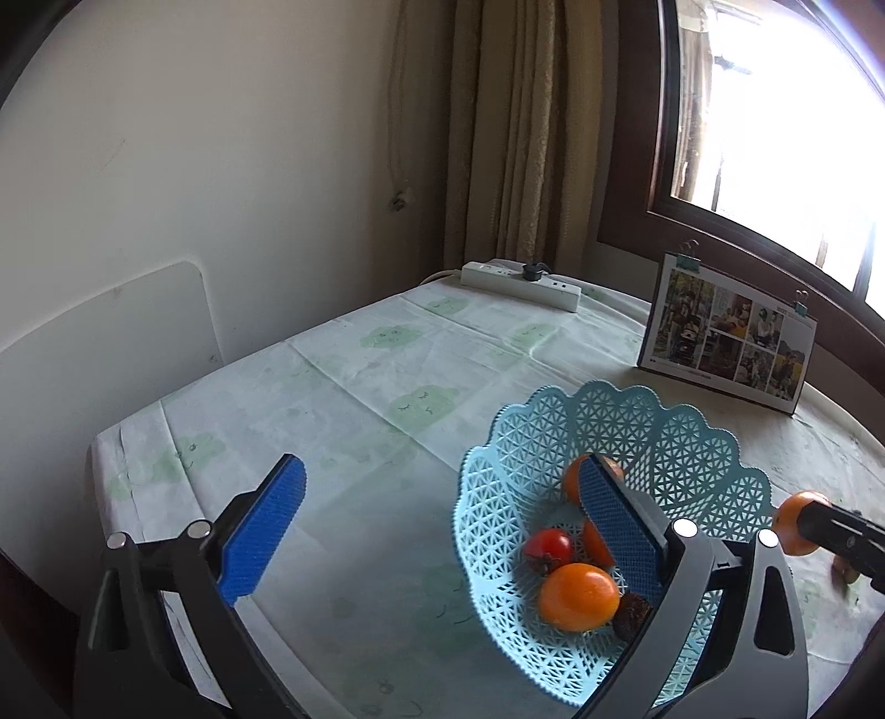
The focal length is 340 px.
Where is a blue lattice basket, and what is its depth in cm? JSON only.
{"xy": [671, 455], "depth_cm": 20.3}
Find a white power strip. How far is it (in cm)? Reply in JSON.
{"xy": [490, 278], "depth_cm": 50.5}
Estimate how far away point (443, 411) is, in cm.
27.4
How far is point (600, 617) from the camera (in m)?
0.111
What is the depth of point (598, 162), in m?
0.679
